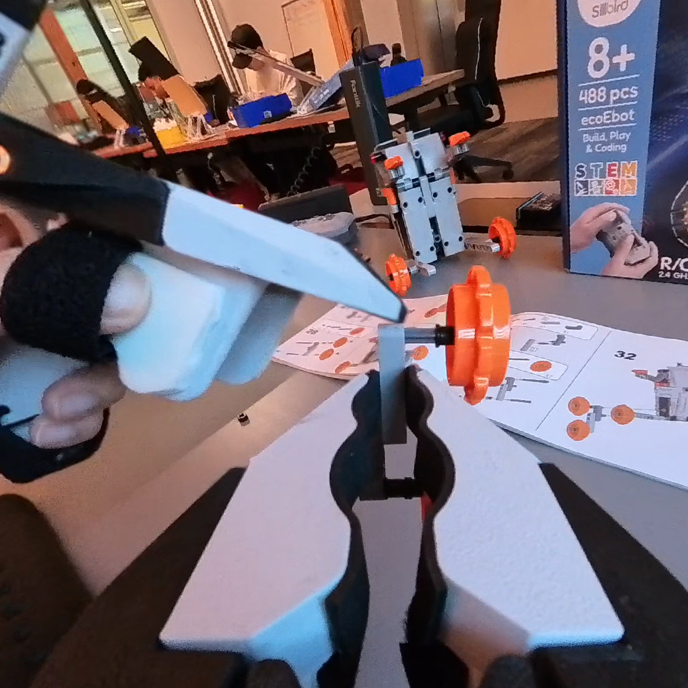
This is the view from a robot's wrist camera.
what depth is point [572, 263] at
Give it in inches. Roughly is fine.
Around 16 inches.

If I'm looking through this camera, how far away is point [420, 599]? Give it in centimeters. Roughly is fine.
Estimated at 19 centimeters.

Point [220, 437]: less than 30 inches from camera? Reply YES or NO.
YES

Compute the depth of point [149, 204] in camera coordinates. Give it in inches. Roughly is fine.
I'd say 5 inches.

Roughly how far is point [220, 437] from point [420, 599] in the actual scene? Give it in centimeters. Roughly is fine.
About 21 centimeters.

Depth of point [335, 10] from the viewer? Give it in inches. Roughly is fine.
Around 134 inches.

